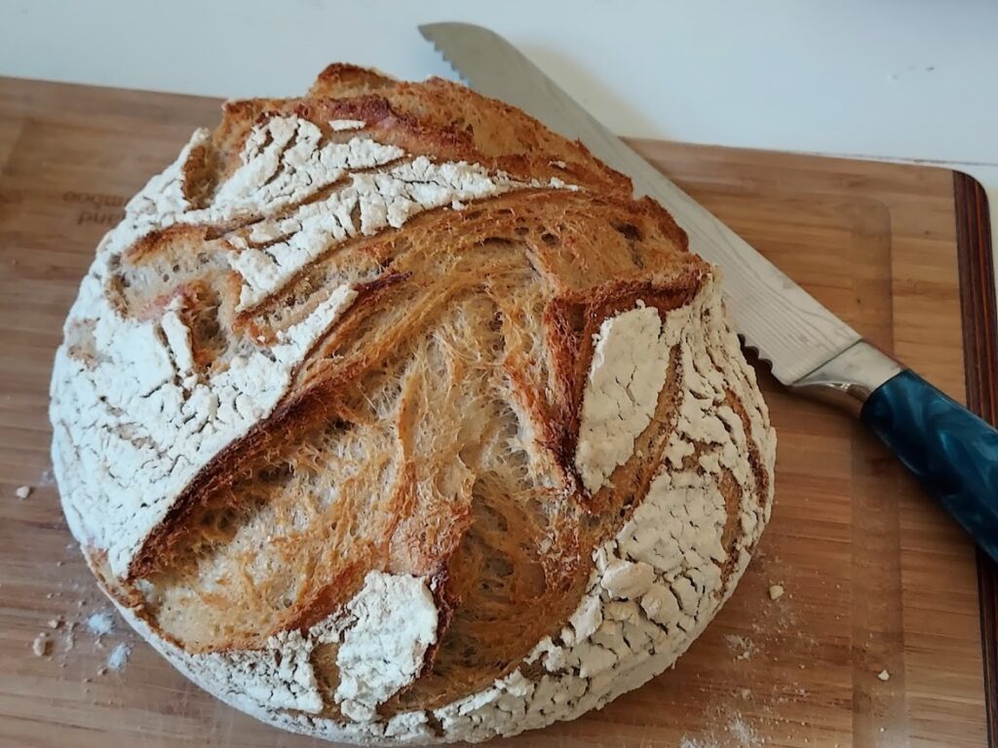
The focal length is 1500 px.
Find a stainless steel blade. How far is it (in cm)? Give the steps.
Pixel: (710, 239)
Endpoints: (434, 23), (835, 355)
Size in the image = √((835 − 434)² + (355 − 23)²) = 521 px
Real size ≈ 19.0 cm
Distance from the camera = focal length × real size / size in the image = 1500 × 19.0 / 521 = 54.7 cm
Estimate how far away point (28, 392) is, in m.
0.533
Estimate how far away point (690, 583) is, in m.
0.456
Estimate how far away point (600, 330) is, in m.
0.444
